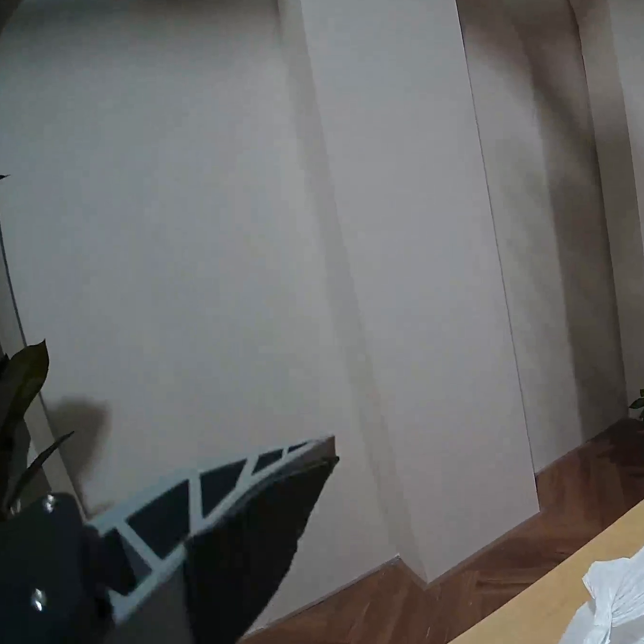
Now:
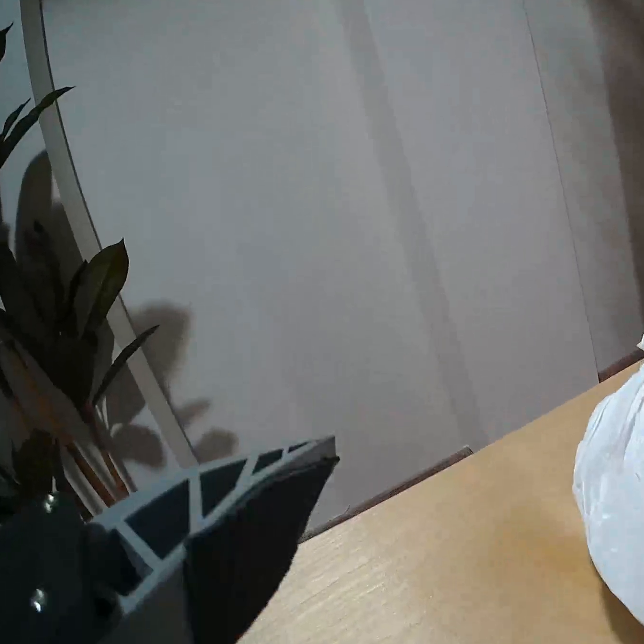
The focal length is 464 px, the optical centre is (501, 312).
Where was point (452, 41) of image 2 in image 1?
[405, 151]
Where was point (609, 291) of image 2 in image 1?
[548, 391]
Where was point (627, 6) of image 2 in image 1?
[573, 120]
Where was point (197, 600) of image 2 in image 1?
on the gripper
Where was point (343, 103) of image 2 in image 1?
[288, 201]
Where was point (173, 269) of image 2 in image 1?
[94, 364]
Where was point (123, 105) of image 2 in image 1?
[59, 187]
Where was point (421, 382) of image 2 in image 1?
[351, 490]
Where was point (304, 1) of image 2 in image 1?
[258, 96]
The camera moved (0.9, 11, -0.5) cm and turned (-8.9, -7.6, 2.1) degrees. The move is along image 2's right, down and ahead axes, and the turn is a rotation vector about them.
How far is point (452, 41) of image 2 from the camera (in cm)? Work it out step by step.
In image 1: (405, 151)
Lens distortion: too large to triangulate
Depth by eye: about 126.2 cm
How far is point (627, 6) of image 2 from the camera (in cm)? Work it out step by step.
In image 1: (573, 120)
Lens distortion: too large to triangulate
Depth by eye: about 181.7 cm
